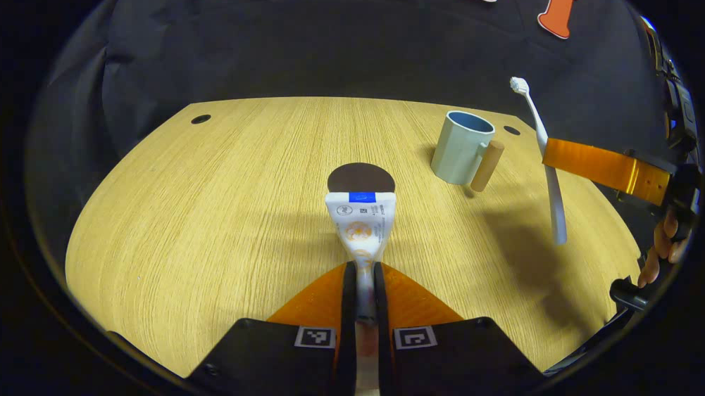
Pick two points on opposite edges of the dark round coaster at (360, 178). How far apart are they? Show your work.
Actual size ≈ 9.9 cm
Edges: (328, 177), (392, 177)
Apparent size = 392 - 328 = 64 px
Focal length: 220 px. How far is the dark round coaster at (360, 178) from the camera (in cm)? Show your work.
Depth = focal length * actual size / apparent size = 220 * 9.9 / 64 = 34.0 cm
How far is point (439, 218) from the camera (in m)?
0.29
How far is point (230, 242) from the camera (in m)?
0.22
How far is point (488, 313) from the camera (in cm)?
17.2
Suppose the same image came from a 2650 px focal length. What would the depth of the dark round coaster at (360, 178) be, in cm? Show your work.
Depth = focal length * actual size / apparent size = 2650 * 9.9 / 64 = 409.9 cm
